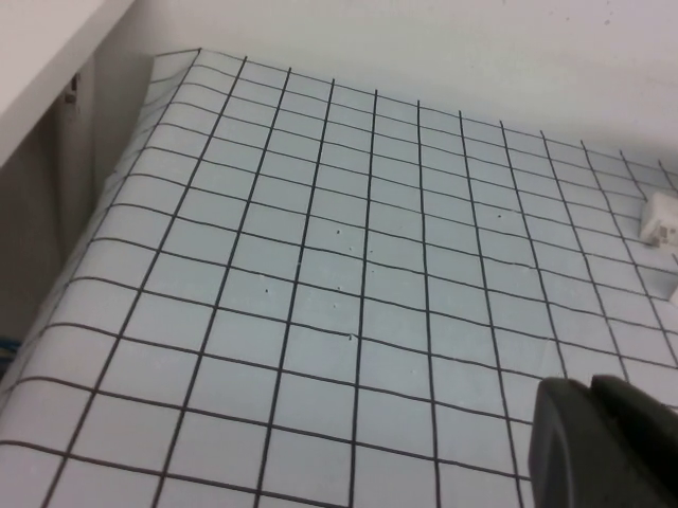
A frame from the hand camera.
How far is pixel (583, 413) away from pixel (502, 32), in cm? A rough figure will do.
Best guess: 43cm.

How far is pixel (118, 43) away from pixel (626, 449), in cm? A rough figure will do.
Best guess: 50cm.

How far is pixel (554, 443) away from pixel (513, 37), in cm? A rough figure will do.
Best guess: 43cm.

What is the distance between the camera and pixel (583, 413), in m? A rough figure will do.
0.09m or so.

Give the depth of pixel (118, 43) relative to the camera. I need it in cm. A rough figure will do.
Roughly 49cm from the viewpoint.

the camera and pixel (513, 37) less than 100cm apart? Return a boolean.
true

